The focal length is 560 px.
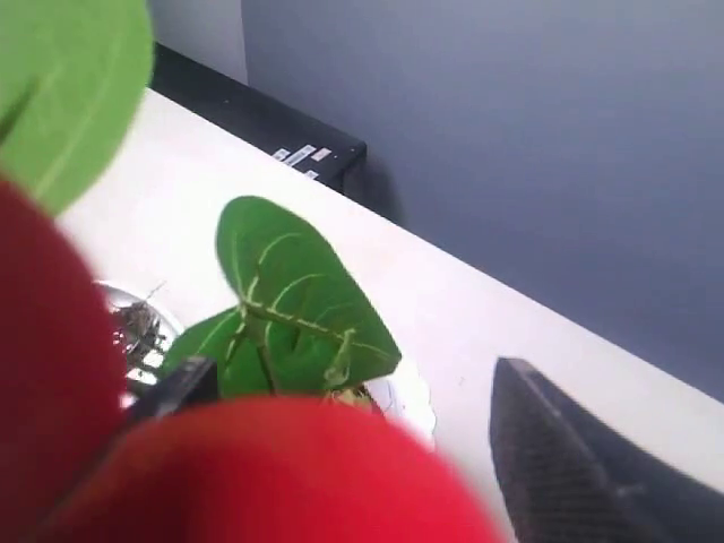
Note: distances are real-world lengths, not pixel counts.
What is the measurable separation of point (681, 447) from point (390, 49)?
1.952 feet

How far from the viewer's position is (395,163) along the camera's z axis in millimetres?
886

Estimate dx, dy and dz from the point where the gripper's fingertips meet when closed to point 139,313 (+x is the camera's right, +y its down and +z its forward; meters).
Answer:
(-0.150, 0.014, 0.262)

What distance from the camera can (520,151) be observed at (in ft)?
2.330

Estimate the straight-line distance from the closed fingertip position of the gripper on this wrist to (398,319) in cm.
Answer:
28.8

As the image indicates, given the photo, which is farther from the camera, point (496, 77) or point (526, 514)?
point (496, 77)

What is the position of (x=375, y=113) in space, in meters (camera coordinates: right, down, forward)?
(0.022, -0.204, 0.853)

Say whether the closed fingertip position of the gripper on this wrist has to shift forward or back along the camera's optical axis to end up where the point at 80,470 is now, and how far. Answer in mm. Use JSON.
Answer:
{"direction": "back", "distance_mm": 46}

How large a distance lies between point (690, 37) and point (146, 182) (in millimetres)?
517

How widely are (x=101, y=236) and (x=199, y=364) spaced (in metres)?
0.389

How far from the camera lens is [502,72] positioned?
0.665 m

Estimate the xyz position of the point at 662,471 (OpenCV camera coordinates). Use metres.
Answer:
(0.041, 0.030, 0.076)

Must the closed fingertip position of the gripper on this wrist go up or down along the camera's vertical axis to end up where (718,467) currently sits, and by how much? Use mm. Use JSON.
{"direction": "down", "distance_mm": 101}

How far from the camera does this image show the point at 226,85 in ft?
3.388

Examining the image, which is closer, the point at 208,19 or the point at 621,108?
the point at 621,108

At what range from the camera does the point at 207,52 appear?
1.058 metres

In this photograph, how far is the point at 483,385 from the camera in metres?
0.369

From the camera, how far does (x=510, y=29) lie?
630mm

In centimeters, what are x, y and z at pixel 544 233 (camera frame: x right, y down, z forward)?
(25.1, -1.9, 76.3)

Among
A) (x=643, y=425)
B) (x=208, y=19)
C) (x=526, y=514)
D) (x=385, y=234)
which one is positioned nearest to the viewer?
(x=526, y=514)

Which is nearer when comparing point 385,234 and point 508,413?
point 508,413

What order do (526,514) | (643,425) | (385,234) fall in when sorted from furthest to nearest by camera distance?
(385,234) → (643,425) → (526,514)

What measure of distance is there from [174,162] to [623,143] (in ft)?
1.556

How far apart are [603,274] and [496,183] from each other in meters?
0.183

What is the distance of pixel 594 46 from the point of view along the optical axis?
0.579 meters

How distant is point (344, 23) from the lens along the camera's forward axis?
2.619 feet
